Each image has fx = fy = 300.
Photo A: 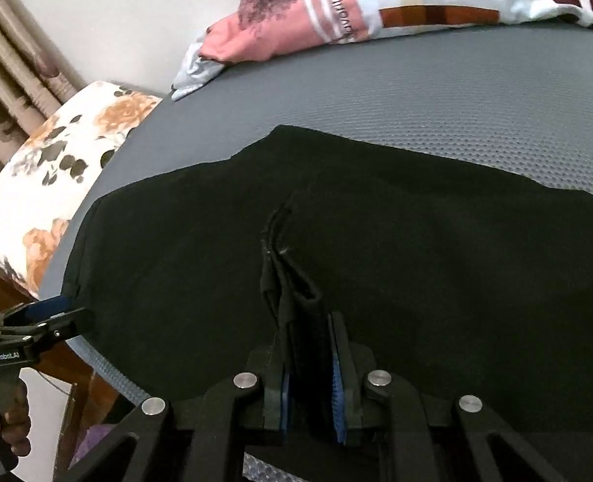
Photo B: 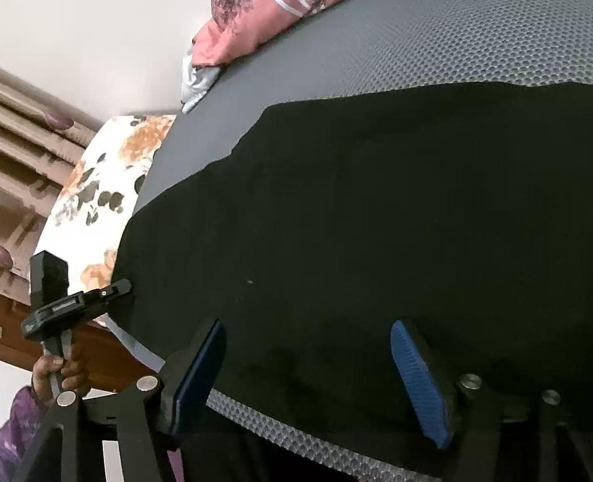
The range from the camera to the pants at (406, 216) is 142 mm.
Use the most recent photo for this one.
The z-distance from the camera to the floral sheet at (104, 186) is 680 mm.
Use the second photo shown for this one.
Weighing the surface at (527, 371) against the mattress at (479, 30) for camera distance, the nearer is the surface at (527, 371).
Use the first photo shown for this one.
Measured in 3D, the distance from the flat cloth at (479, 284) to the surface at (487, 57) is 285 mm.
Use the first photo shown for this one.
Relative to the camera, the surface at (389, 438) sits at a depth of 54 mm.
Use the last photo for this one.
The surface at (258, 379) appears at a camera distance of 168 mm.
